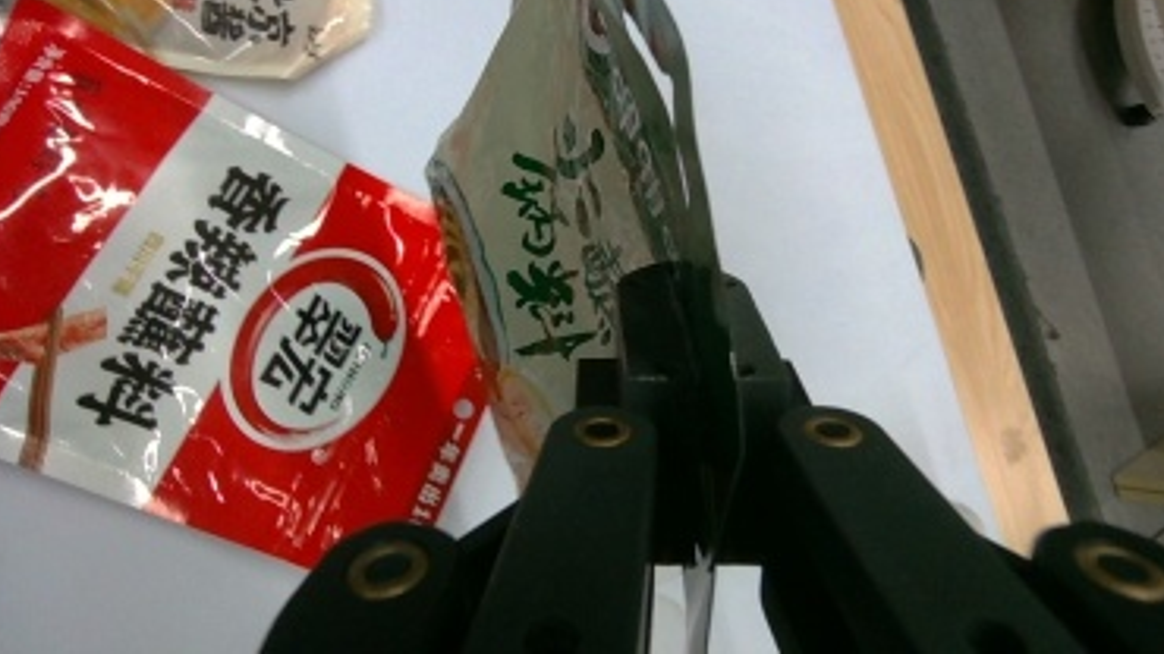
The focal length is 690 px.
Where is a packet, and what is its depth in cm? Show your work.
Location: (215, 363)
Endpoints: (127, 501), (282, 130)
Apparent span = sqrt((282 - 127)**2 + (501 - 130)**2) = 402 px
True span ~ 15.6 cm
Distance from the camera = focal length * true span / apparent span = 690 * 15.6 / 402 = 26.8 cm
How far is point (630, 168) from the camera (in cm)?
10.8
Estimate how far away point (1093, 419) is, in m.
1.397
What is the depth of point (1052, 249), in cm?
142.1
